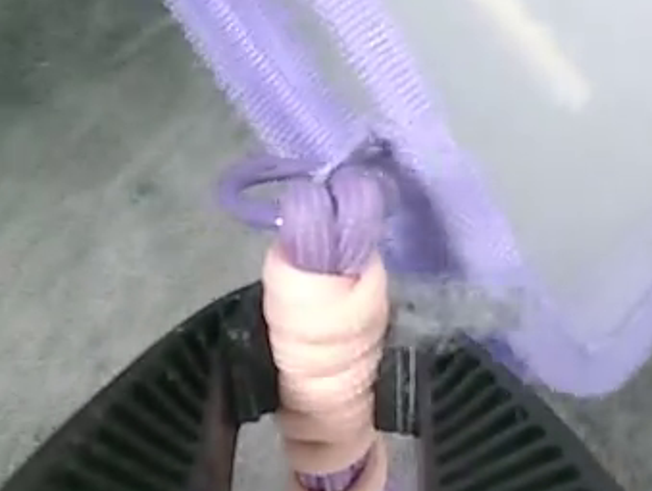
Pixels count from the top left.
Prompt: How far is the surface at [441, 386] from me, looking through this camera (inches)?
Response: 4.4 in.

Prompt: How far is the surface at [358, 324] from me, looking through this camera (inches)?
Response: 4.6 in.

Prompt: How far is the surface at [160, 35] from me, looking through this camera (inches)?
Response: 10.2 in.

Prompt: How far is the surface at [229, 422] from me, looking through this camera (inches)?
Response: 4.5 in.

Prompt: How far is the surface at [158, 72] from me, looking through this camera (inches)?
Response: 10.2 in.

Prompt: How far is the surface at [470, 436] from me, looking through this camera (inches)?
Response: 4.0 in.

